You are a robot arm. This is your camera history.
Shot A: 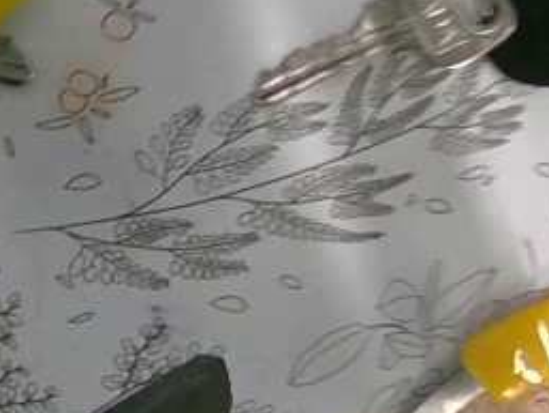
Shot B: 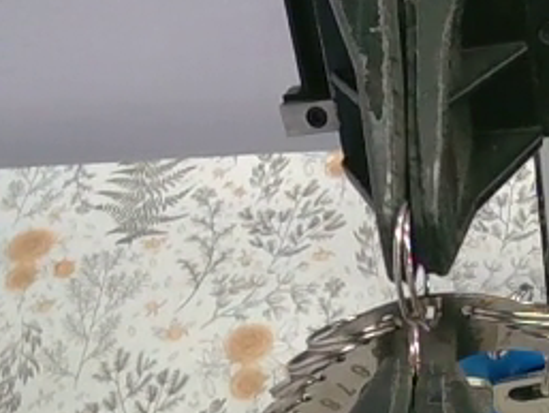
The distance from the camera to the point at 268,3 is 81.3 cm.
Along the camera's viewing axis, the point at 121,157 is 97.2 cm out.
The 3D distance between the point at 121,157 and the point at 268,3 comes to 26.5 cm.
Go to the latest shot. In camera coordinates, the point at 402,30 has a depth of 16.6 cm.
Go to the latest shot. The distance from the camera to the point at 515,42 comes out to 19.8 cm.
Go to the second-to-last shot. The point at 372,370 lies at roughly 17.7 cm from the camera.
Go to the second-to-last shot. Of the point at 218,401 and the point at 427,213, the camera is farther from the point at 427,213.
